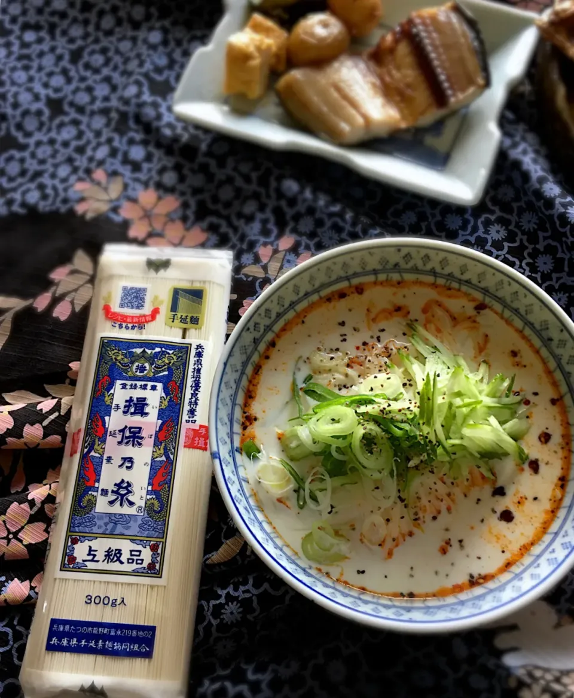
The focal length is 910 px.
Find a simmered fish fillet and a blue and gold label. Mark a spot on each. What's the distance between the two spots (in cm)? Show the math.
Simmered fish fillet: pixel (339, 100), depth ≈ 50.3 cm
Blue and gold label: pixel (130, 458), depth ≈ 43.1 cm
Gap in the image plane ≈ 21.6 cm
Depth gap = 50.3 − 43.1 = 7.2 cm
Straight-line distance = √(gap in the image plane² + depth gap²) = √(21.6² + 7.2²) = 22.8 cm
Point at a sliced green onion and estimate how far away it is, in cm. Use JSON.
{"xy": [333, 425], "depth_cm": 39.5}
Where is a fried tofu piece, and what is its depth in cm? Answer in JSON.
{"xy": [247, 64], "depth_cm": 50.2}
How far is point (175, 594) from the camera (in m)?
0.41
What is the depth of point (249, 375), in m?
0.42
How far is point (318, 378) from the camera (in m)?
0.42
